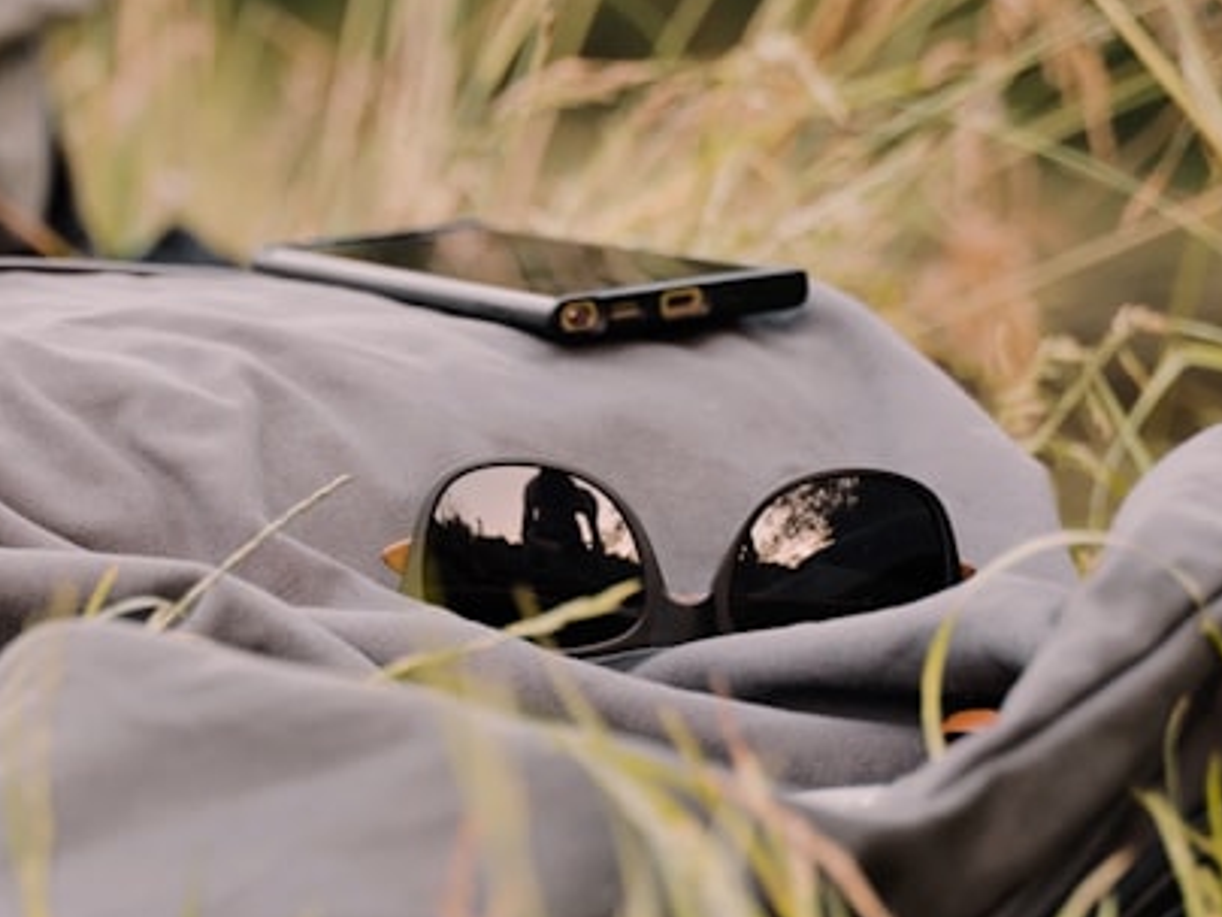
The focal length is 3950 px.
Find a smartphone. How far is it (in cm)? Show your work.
Position in the image: (539, 279)
Endpoints: (255, 255), (800, 304)
Span in the image = √((800 − 255)² + (304 − 255)²) = 547 px
True span ≈ 15.0 cm
Depth = focal length × true span ÷ span in the image = 3950 × 15.0 ÷ 547 = 108.3 cm
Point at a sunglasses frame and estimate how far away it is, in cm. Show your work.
Position in the image: (657, 597)
Endpoints: (403, 567), (954, 555)
Span in the image = √((954 − 403)² + (567 − 555)²) = 551 px
True span ≈ 13.3 cm
Depth = focal length × true span ÷ span in the image = 3950 × 13.3 ÷ 551 = 95.3 cm
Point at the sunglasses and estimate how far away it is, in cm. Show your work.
Position in the image: (600, 558)
Endpoints: (400, 564), (957, 552)
Span in the image = √((957 − 400)² + (564 − 552)²) = 557 px
True span ≈ 13.4 cm
Depth = focal length × true span ÷ span in the image = 3950 × 13.4 ÷ 557 = 95.0 cm
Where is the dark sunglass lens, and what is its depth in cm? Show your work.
Position in the image: (839, 552)
Endpoints: (718, 582), (945, 522)
Span in the image = √((945 − 718)² + (582 − 522)²) = 235 px
True span ≈ 5.7 cm
Depth = focal length × true span ÷ span in the image = 3950 × 5.7 ÷ 235 = 95.8 cm
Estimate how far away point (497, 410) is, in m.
1.010
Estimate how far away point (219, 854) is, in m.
0.784
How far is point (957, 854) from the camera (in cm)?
78.5
